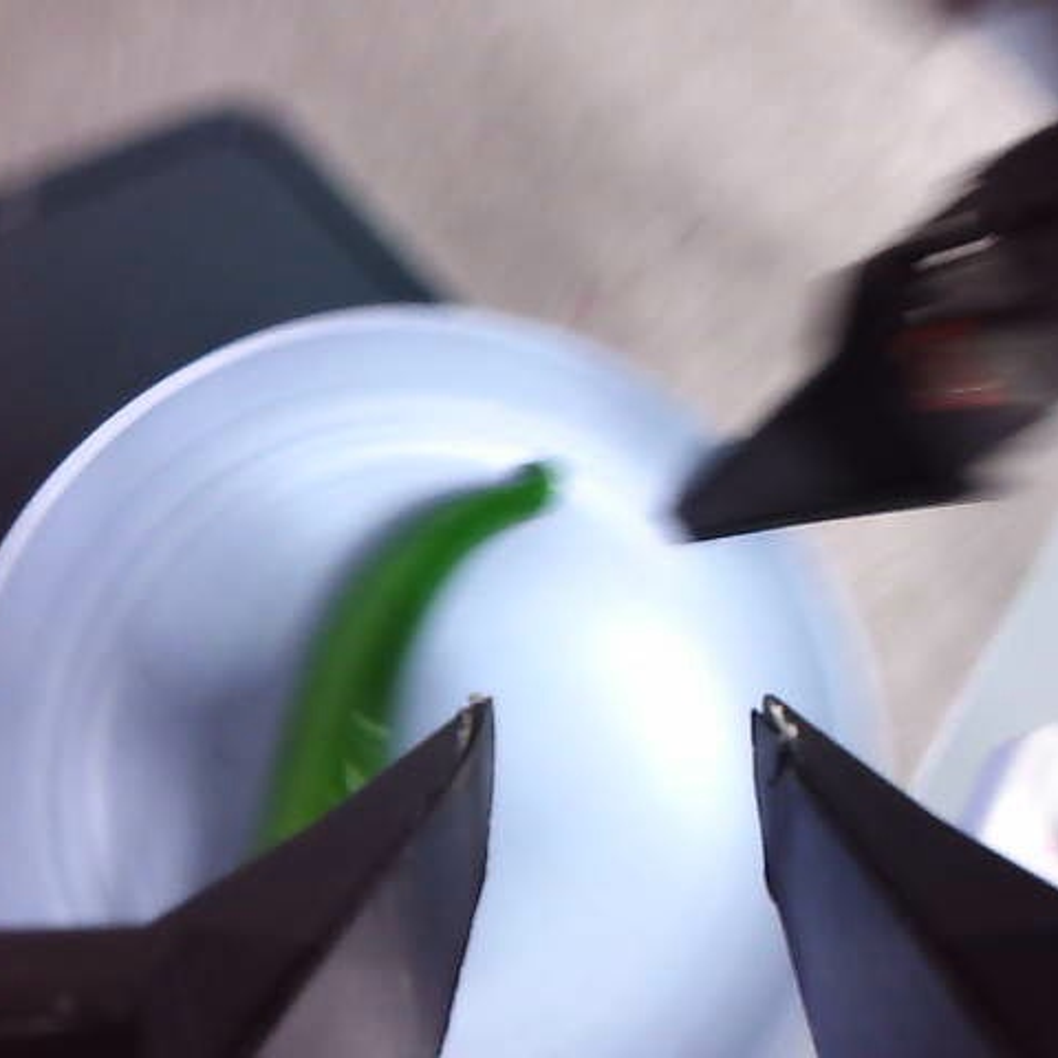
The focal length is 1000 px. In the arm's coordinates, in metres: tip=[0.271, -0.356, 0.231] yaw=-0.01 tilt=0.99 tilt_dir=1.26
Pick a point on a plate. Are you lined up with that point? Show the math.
Plate: at (638, 931)
Going straight down, the gripper lands at: (338, 976)
Offset right in the picture ≈ 0.067 m
Offset up in the picture ≈ 0.006 m
Picture right, in the arm's axes = (cos(yaw), sin(yaw)) = (cos(-0.01), sin(-0.01)) = (1.000, -0.010)
Picture up, in the arm's axes = (-sin(yaw), cos(yaw)) = (0.010, 1.000)
Move = offset right × picture right + offset up × picture up = 0.067 × (1.000, -0.010) + 0.006 × (0.010, 1.000) = (0.067, 0.005) m
Target = tip + move = (0.271, -0.356) + (0.067, 0.005) = (0.338, -0.351) m
Length of the move = √(0.067² + 0.005²) = 0.067 m
Lined up (within 0.02 m)? 0.067 ≥ 0.02, so no
